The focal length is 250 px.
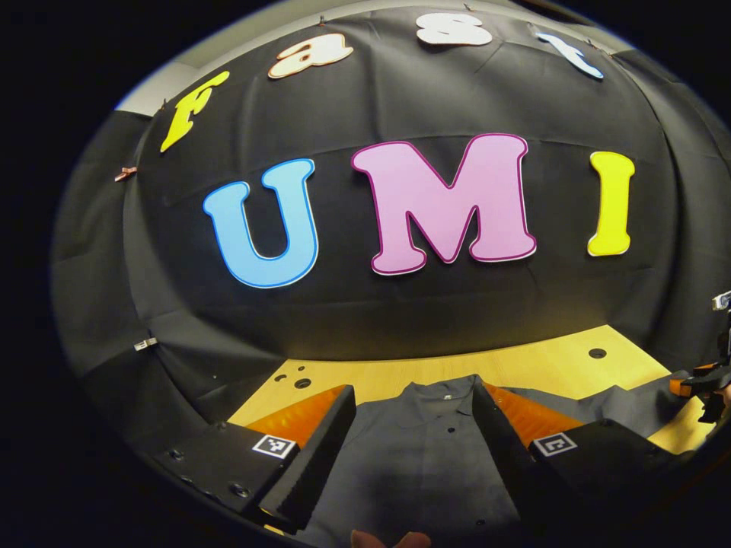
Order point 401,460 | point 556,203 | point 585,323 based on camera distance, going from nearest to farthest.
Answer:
point 401,460
point 556,203
point 585,323

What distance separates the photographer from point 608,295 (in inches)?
16.12

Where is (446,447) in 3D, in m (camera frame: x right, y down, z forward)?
(0.121, 0.343, 0.301)

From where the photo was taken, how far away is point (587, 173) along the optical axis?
0.321 m

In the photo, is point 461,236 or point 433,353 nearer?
point 461,236

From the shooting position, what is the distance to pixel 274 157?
0.473 m

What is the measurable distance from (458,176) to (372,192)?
0.171 m

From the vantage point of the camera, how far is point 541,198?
14.77 inches

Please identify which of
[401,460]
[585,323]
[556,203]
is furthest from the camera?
[585,323]

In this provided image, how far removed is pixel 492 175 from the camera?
0.391 m

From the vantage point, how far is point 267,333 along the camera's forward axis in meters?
0.708

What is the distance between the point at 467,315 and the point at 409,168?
401mm

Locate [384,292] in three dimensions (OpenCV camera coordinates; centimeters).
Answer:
(4.4, 4.8, 55.1)

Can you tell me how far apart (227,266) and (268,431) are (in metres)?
0.621

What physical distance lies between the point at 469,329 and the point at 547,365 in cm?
24.6

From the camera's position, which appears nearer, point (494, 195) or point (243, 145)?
point (494, 195)

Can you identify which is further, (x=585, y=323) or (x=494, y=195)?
(x=585, y=323)

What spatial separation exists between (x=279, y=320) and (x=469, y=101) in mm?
781

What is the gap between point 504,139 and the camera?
35.7cm

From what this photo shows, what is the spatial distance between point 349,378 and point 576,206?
0.773 m

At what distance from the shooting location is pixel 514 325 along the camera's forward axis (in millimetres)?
514

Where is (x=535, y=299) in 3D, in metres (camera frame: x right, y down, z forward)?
(0.396, 0.068, 0.468)

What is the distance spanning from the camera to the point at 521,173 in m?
0.371
